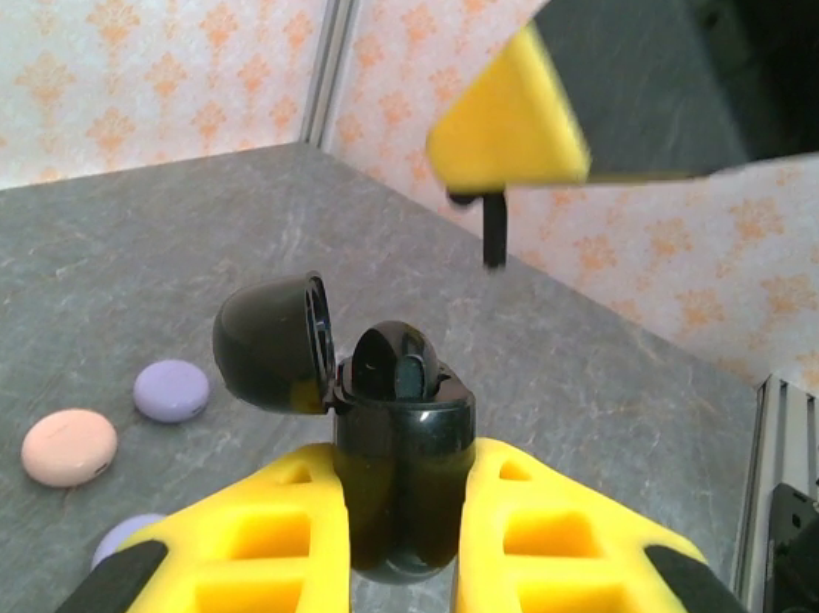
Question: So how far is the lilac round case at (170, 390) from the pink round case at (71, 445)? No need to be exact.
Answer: 69 mm

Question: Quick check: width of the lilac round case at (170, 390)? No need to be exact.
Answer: 48 mm

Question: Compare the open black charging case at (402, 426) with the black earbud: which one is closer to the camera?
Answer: the open black charging case

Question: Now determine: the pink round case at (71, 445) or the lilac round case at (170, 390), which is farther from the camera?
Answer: the lilac round case

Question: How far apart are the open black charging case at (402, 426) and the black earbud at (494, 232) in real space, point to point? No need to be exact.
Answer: 91 mm

